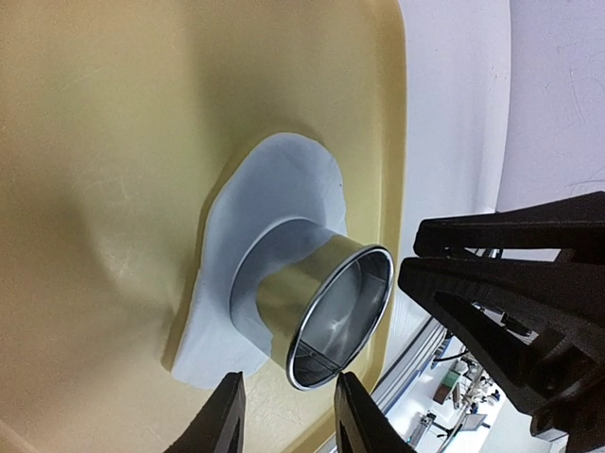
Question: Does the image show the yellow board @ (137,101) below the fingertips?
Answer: No.

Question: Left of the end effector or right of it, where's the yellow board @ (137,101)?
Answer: Left.

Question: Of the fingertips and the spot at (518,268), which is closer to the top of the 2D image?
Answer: The spot at (518,268).

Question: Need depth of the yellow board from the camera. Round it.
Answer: 8 cm.

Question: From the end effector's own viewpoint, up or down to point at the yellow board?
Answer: Up.

